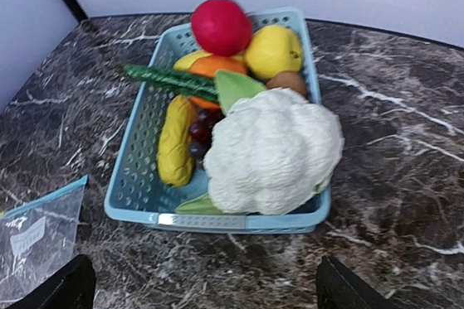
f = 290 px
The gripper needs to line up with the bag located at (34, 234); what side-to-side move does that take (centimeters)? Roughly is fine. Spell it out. Twenty-seven centimetres to the left.
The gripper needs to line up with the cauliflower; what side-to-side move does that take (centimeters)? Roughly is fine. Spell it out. Five centimetres to the right.
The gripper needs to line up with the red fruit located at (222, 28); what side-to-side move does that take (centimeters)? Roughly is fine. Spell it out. Two centimetres to the right.
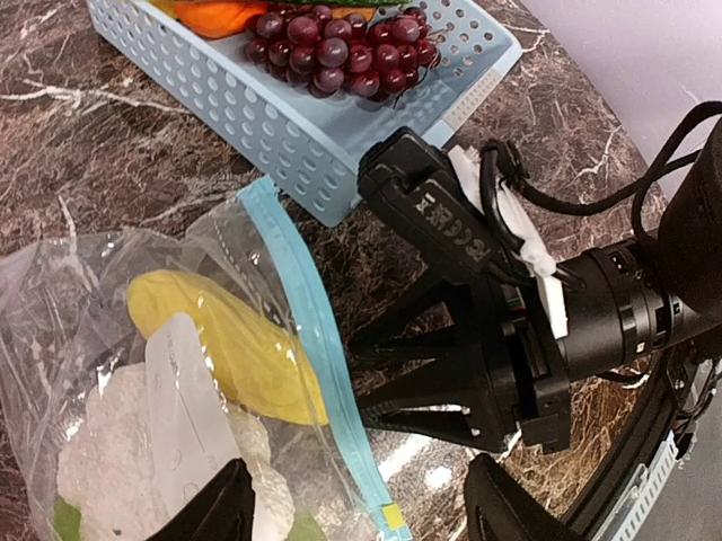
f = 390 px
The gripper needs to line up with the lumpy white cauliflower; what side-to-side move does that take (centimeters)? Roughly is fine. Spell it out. Ten centimetres to the left.
